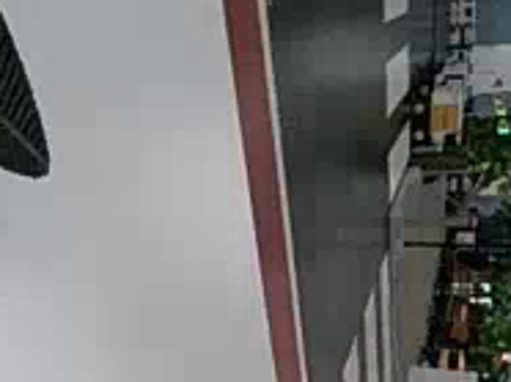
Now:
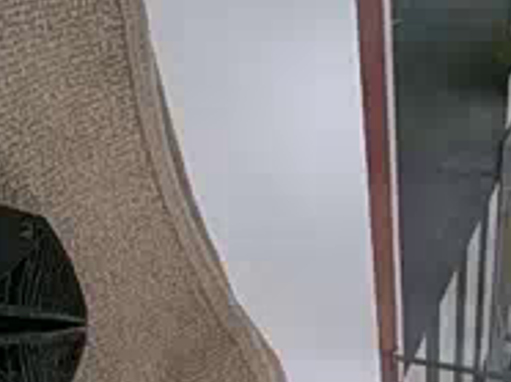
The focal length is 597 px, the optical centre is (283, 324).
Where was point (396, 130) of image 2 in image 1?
[290, 213]
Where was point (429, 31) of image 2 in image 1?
[313, 122]
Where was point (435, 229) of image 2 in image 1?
[332, 300]
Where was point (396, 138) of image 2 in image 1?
[290, 220]
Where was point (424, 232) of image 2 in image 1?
[322, 304]
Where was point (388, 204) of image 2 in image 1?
[287, 282]
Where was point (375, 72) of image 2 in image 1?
[266, 163]
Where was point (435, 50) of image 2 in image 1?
[319, 139]
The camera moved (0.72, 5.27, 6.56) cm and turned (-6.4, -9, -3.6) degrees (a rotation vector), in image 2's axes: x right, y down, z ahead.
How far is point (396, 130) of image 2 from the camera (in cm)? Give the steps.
In image 1: (290, 213)
Lens distortion: small
Corrected for the turn = (290, 213) rotated by (6.4, 9, 3.6) degrees = (396, 144)
Disparity in y = 144 - 130 = 14 px
Pixels from centre = 144 - 324 = -180 px
Depth = (focal length * move down - pixels from centre * move ahead) / disparity = (597 * 5.27 - (-180) * 6.56) / 14 = (3146.19 - (-1180.8)) / 14 = 4326.99 / 14 = 309.1 cm
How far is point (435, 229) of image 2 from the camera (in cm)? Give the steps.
In image 1: (332, 300)
Lens distortion: small
Corrected for the turn = (332, 300) rotated by (6.4, 9, 3.6) degrees = (433, 237)
Disparity in y = 237 - 229 = 8 px, too small to triangulate
Estimated depth ~ 416.3 cm
